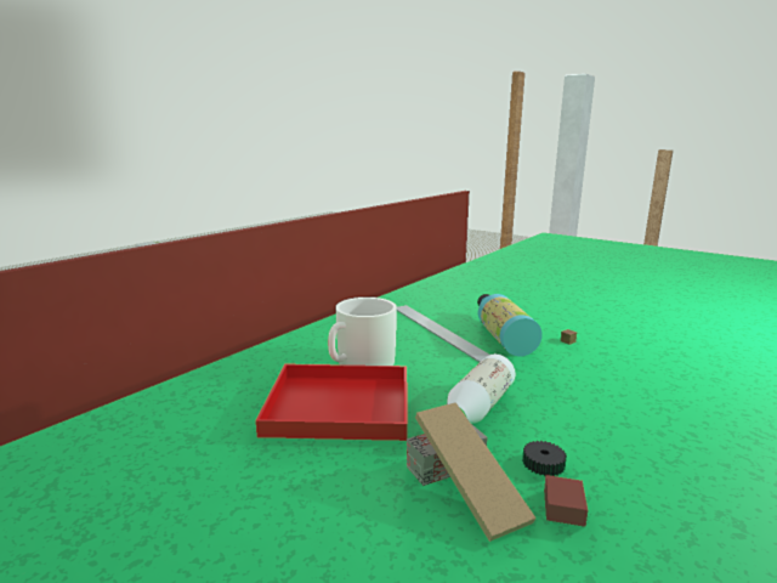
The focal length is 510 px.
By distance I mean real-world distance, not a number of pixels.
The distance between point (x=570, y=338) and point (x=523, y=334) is 4.1 in.
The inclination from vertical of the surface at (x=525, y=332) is 0 degrees.
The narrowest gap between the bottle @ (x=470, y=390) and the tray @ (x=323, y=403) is 1.4 in.
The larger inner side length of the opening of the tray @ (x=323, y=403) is 6.5 in.
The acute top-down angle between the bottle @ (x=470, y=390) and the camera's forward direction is 32 degrees.
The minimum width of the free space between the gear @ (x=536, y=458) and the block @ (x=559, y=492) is 0.9 in.
